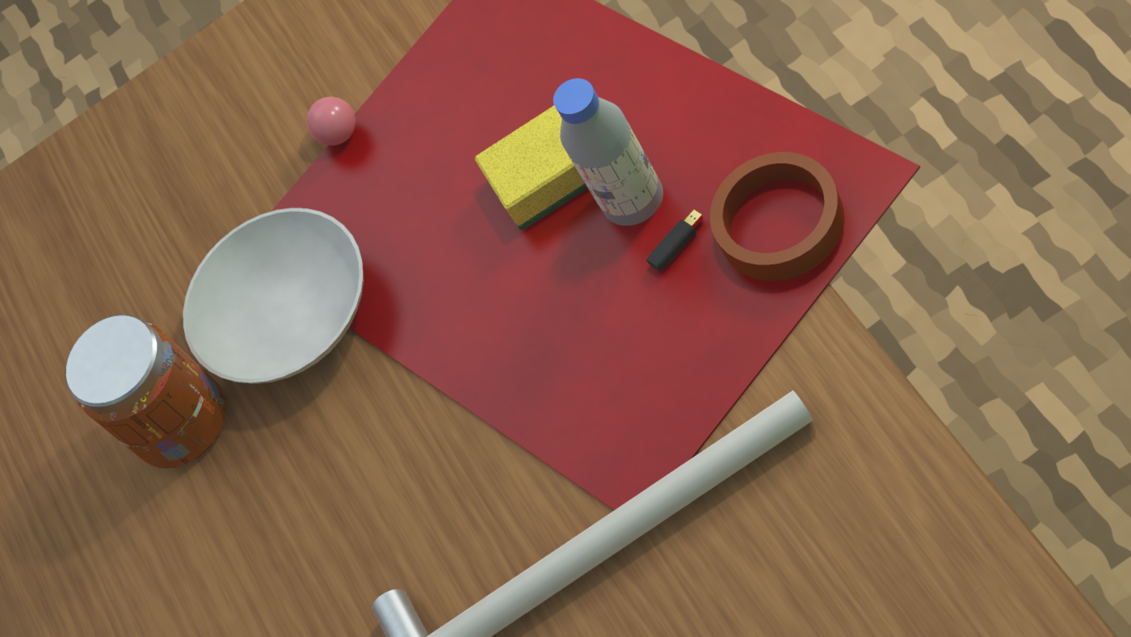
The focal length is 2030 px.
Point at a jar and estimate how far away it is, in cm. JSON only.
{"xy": [145, 390], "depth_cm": 149.6}
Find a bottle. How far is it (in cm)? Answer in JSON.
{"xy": [607, 154], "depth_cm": 146.5}
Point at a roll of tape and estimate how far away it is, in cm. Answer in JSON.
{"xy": [758, 178], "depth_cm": 151.3}
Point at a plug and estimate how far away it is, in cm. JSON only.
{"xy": [674, 242], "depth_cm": 151.1}
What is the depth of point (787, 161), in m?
1.50
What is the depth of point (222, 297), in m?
1.62
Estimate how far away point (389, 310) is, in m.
1.58
